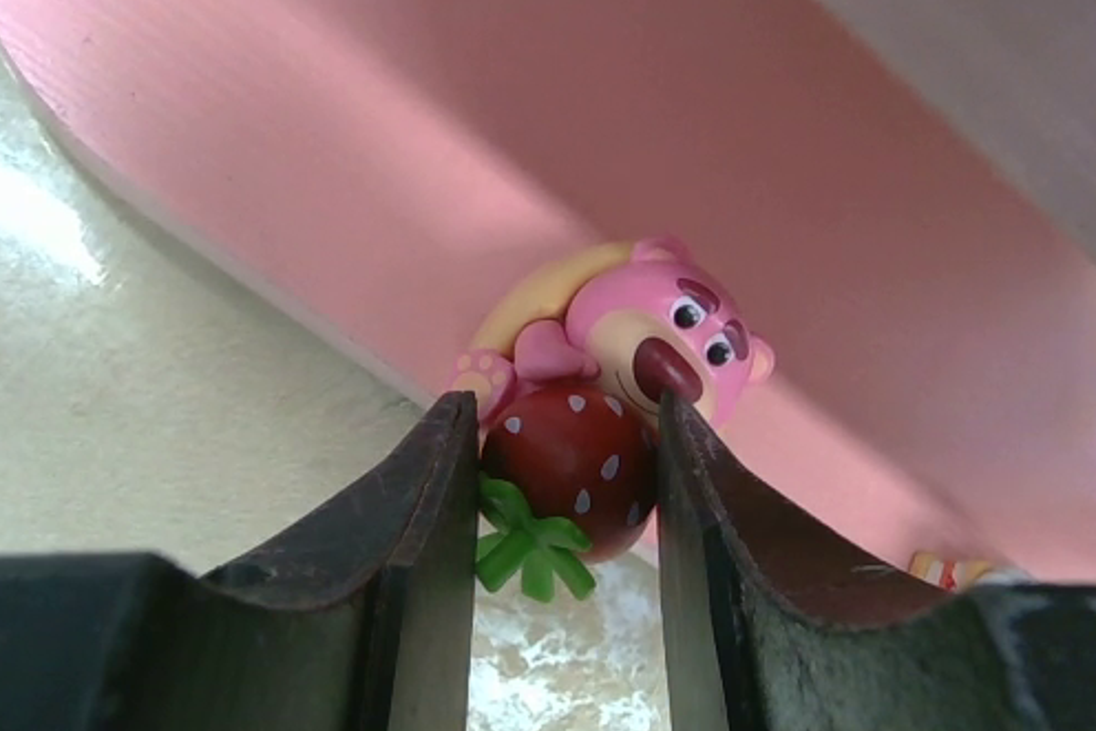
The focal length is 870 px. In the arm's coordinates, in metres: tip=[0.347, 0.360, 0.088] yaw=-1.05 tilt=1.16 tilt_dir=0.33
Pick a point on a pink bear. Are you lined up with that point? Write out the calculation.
Pink bear: at (650, 327)
Spot straight below the gripper: (568, 413)
Error right in the image ≈ 0.012 m
Error up in the image ≈ 0.015 m
Image right, in the arm's axes = (cos(yaw), sin(yaw)) = (cos(-1.05), sin(-1.05)) = (0.498, -0.867)
Image up, in the arm's axes = (-sin(yaw), cos(yaw)) = (0.867, 0.498)
Move = error right · image right + error up · image up = 0.012 · (0.498, -0.867) + 0.015 · (0.867, 0.498) = (0.019, -0.003) m
Goal = tip + move = (0.347, 0.360) + (0.019, -0.003) = (0.366, 0.357) m
Length of the move = √(0.019² + (-0.003)²) = 0.019 m
Lined up (within 0.02 m)? 0.019 < 0.02, so yes
